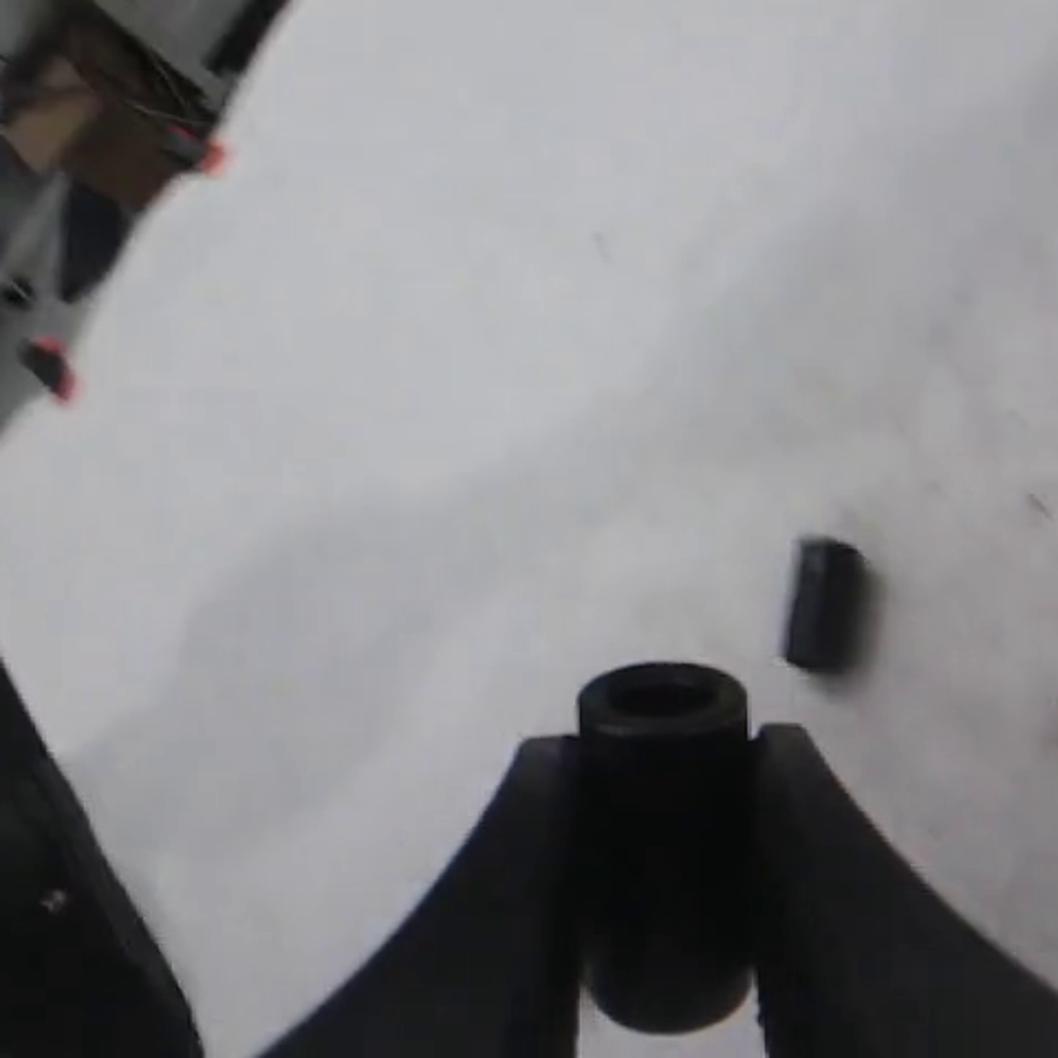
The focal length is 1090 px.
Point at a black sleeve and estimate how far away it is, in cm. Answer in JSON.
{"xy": [662, 827], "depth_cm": 10.7}
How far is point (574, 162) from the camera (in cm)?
45.2
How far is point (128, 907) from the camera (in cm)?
40.9
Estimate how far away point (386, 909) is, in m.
0.342
